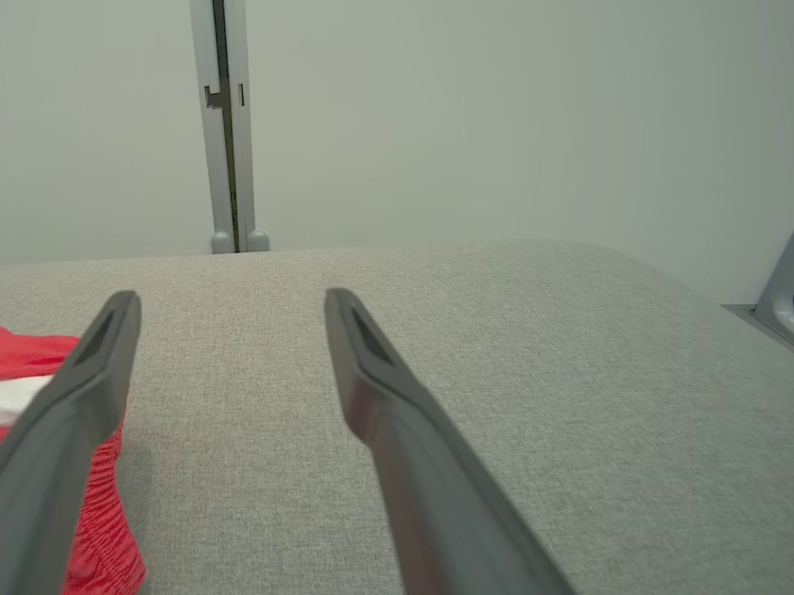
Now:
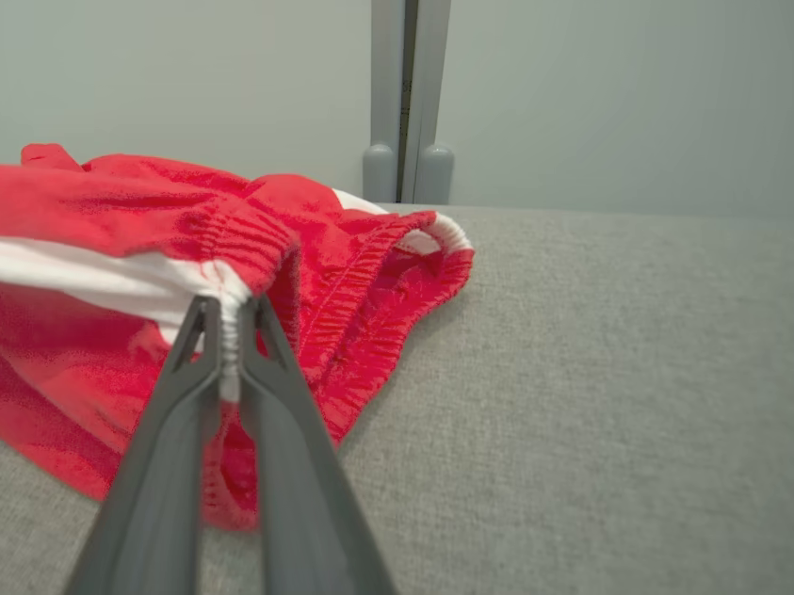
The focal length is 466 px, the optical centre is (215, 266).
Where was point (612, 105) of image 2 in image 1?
[350, 200]
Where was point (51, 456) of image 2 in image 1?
hidden
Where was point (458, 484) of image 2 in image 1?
[263, 330]
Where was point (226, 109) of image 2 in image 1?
[113, 210]
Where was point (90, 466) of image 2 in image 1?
hidden
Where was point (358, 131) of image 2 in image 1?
[207, 222]
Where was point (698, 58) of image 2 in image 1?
[387, 172]
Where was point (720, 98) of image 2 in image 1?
[403, 192]
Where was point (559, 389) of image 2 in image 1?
[301, 300]
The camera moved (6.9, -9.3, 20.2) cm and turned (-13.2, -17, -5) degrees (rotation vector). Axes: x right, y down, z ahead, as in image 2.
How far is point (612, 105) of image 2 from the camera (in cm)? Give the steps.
Same point in image 1: (350, 200)
Lens distortion: too large to triangulate
Depth ≈ 47.5 cm
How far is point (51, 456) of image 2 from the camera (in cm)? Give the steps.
Same point in image 1: hidden, so can't triangulate
Depth ≈ 16.9 cm
